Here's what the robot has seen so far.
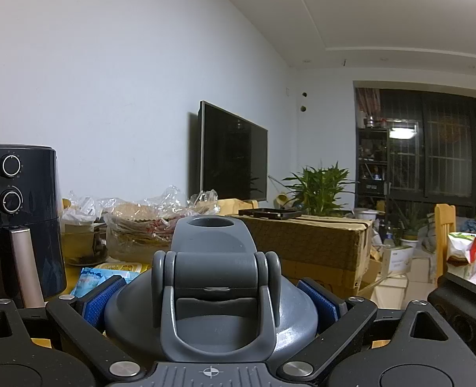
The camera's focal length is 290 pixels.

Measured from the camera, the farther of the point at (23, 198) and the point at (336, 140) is the point at (336, 140).
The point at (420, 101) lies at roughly 2.94 m from the camera.
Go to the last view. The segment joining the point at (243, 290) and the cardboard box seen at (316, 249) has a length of 0.35 m.
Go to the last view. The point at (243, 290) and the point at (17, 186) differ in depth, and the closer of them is the point at (243, 290).
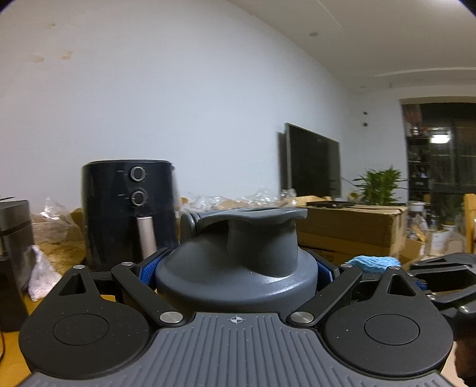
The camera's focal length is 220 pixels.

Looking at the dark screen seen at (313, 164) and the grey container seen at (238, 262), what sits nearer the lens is the grey container.
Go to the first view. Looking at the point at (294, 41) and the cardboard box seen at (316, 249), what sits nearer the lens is the cardboard box seen at (316, 249).
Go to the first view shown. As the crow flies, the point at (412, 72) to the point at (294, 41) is 1.49 m.
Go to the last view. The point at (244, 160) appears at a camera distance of 1.33 m.
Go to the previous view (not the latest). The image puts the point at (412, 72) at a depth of 2.76 m.
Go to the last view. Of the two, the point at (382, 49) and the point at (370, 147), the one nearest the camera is the point at (382, 49).
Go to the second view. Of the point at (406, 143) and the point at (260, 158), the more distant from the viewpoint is the point at (406, 143).
